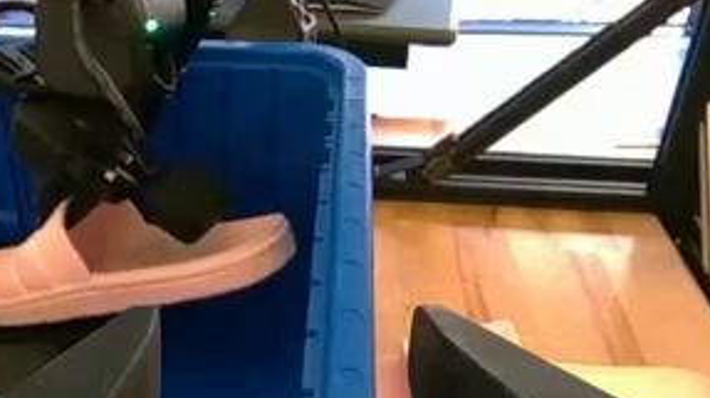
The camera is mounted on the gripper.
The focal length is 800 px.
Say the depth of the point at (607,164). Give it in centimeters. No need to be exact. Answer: 81 centimeters
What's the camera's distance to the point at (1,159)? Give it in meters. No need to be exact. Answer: 0.54 meters
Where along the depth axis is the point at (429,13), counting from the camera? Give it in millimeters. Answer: 1056 millimeters
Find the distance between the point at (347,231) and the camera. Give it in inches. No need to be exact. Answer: 13 inches
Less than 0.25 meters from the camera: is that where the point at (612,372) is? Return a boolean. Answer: false
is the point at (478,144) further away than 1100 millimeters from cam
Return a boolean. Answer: false
